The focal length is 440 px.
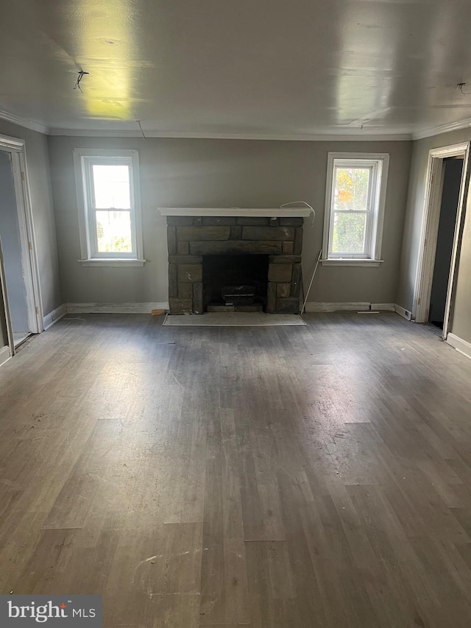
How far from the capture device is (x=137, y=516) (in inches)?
89.8

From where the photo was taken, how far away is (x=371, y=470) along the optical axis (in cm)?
270

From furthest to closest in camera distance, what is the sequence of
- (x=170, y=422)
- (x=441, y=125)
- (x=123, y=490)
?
(x=441, y=125) → (x=170, y=422) → (x=123, y=490)

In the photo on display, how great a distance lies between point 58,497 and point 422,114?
15.2 ft

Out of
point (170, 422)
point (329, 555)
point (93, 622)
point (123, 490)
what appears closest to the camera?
point (93, 622)

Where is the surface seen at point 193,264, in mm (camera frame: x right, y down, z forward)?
(-576, -671, 6008)

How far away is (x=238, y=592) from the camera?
186 centimetres

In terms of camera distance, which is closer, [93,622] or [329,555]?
[93,622]

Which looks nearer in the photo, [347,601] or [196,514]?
[347,601]

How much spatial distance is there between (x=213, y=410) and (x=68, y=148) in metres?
4.30

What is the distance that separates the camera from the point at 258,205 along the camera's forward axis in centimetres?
615

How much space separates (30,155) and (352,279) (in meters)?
4.52

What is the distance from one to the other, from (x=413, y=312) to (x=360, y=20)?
4537 millimetres

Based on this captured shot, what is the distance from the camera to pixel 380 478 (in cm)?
262

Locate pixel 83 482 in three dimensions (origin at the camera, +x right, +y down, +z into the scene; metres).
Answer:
(-0.88, 0.97, 2.55)

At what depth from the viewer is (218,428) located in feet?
10.4

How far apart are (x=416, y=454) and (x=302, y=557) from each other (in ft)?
4.02

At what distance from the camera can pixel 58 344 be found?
5008mm

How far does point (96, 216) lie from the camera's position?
242 inches

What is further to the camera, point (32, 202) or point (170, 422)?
point (32, 202)

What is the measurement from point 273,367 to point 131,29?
9.98ft

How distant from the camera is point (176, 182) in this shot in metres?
6.03

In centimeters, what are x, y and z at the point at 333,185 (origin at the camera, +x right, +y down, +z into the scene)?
(138, -180, 619)
